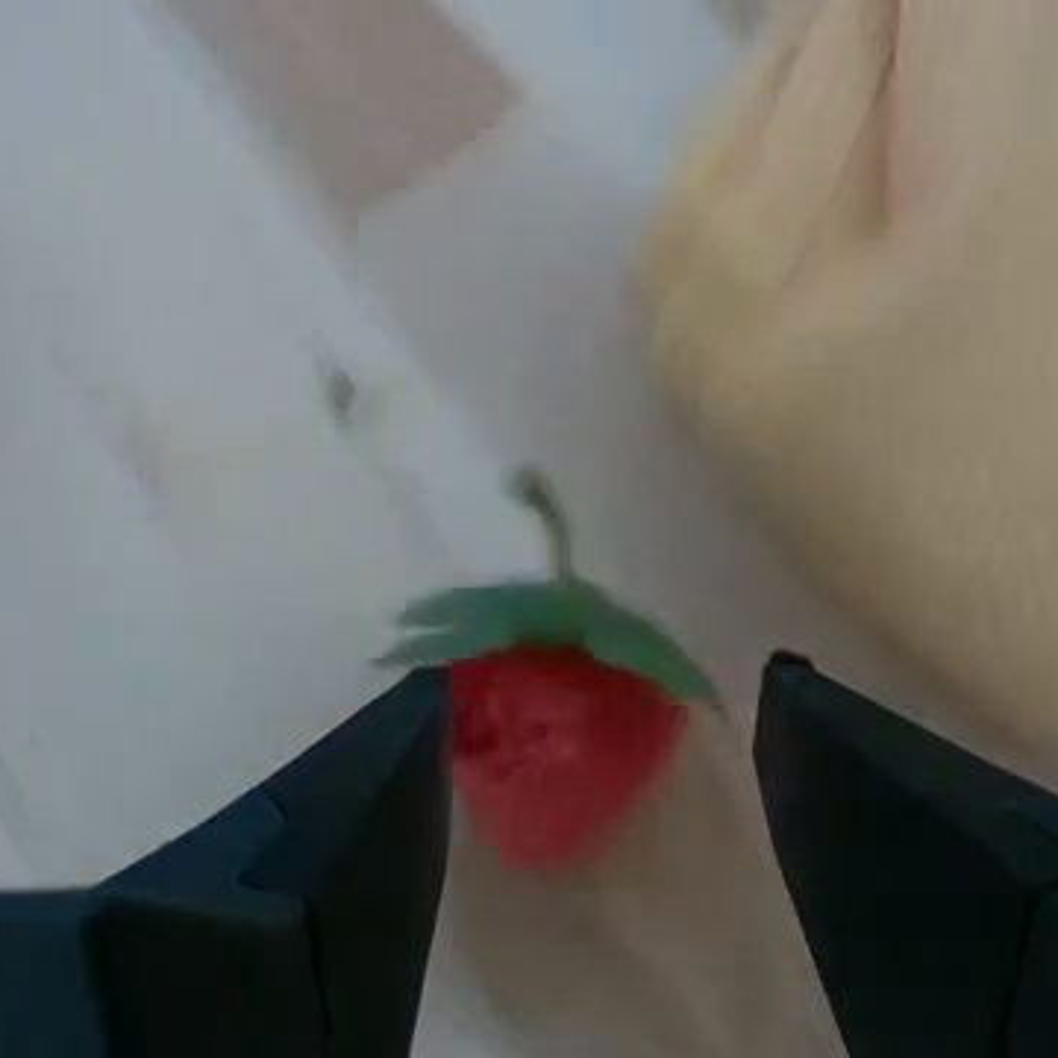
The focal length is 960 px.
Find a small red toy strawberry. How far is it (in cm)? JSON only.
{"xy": [574, 680], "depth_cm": 12.2}
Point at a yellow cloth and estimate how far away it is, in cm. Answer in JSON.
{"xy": [1044, 251], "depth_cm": 11.9}
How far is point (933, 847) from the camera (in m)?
0.07
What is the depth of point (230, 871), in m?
0.06
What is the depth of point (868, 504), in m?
0.12
